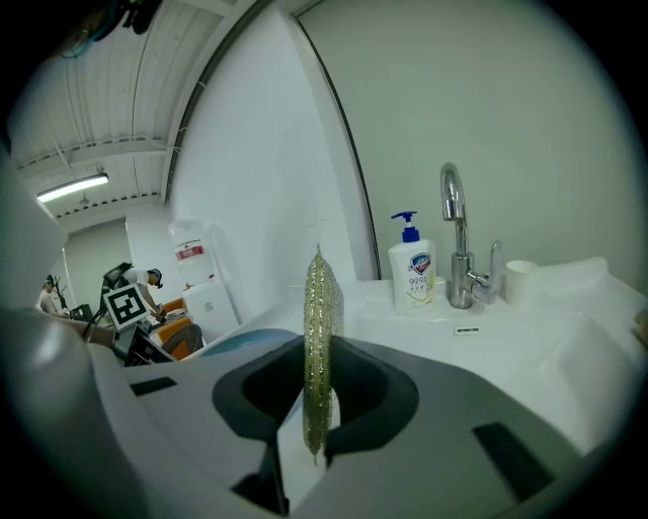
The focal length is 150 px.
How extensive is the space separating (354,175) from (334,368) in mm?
534

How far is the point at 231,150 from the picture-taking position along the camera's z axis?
0.638 metres

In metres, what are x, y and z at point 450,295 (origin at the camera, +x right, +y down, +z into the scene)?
(0.285, 0.080, 0.278)

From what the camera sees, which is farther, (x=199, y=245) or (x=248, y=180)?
(x=199, y=245)

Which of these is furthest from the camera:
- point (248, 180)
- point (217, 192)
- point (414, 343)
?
point (217, 192)

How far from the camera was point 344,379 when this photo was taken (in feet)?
0.256

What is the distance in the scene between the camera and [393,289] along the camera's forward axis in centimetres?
36.0

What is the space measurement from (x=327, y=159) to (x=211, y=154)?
0.966m

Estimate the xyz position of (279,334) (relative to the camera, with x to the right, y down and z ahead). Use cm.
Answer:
(-8.3, 14.9, 28.5)

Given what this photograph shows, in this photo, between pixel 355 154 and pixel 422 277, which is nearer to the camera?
pixel 422 277

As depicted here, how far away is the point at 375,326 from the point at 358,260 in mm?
206

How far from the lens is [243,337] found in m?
0.308

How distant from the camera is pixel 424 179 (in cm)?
38.3

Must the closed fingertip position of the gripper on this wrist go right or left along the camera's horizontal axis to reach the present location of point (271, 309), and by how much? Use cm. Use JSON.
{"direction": "left", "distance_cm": 14.5}

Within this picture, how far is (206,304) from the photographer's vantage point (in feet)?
2.843

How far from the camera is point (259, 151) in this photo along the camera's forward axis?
0.522 m

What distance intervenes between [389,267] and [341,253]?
19.7 cm

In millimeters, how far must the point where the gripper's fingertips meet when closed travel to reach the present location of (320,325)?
17

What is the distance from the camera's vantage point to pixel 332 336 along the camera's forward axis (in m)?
0.097

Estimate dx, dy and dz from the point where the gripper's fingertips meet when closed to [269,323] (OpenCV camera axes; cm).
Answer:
(-13.8, 12.9, 29.8)

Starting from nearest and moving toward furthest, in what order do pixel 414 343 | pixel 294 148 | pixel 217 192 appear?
pixel 414 343 → pixel 294 148 → pixel 217 192

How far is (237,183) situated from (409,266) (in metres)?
0.797

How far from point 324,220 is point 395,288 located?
0.887 ft

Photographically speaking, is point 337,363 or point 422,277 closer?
point 337,363

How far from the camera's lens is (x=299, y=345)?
0.091m

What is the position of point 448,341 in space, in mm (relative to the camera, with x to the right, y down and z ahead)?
(219, 141, 203)

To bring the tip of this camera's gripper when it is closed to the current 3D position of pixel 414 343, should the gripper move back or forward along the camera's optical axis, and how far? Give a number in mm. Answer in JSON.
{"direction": "forward", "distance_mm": 118}
